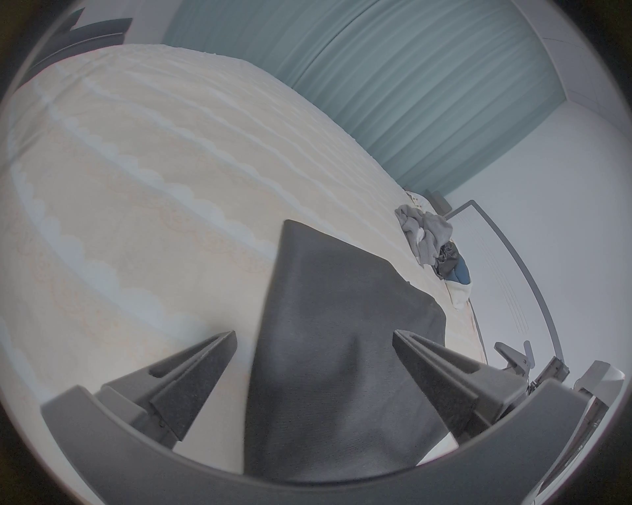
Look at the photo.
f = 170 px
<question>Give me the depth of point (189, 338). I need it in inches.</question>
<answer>2.8 inches.</answer>
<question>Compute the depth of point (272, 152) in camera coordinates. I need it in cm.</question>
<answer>21.4 centimetres.</answer>
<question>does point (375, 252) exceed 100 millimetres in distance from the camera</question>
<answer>Yes.</answer>
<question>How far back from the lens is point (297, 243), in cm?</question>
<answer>14.9 centimetres.</answer>
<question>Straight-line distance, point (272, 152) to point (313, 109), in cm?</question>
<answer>78.3 centimetres.</answer>
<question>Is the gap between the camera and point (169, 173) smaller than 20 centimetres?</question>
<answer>Yes.</answer>
